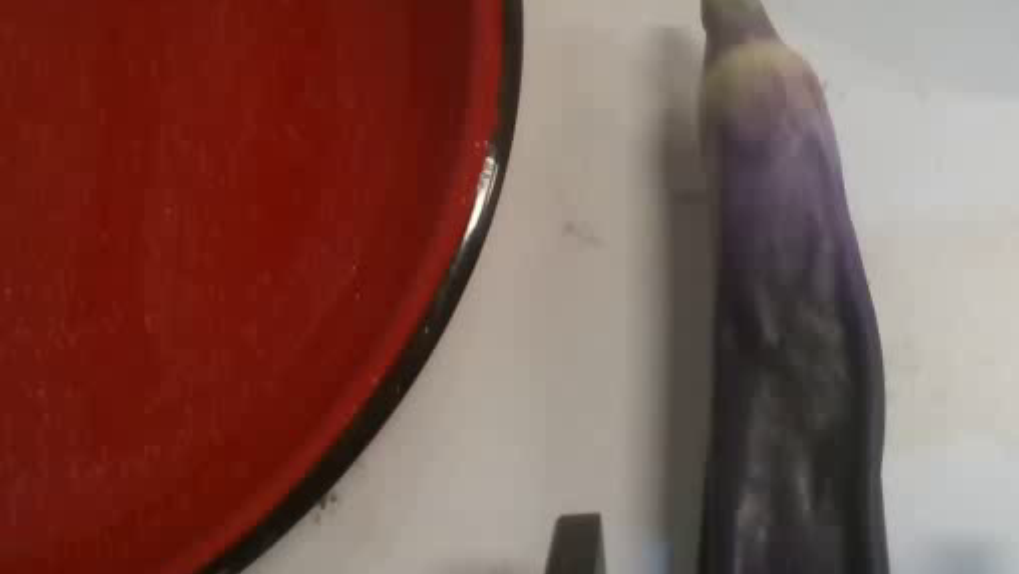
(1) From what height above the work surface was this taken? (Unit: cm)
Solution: It's 23.6 centimeters up.
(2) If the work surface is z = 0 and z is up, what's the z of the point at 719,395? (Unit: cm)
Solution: Its height is 2.6 centimeters.
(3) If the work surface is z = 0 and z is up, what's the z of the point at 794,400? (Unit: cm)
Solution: Its height is 3.0 centimeters.
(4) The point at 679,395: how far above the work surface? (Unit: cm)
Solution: Its height is 0.0 centimeters.
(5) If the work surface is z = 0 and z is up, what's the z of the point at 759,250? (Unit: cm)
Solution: Its height is 3.1 centimeters.
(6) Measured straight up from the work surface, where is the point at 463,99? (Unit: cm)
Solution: It's 3.3 centimeters up.
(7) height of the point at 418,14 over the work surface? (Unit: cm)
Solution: It's 1.7 centimeters up.
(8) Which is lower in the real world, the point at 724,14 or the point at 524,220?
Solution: The point at 524,220 is lower.
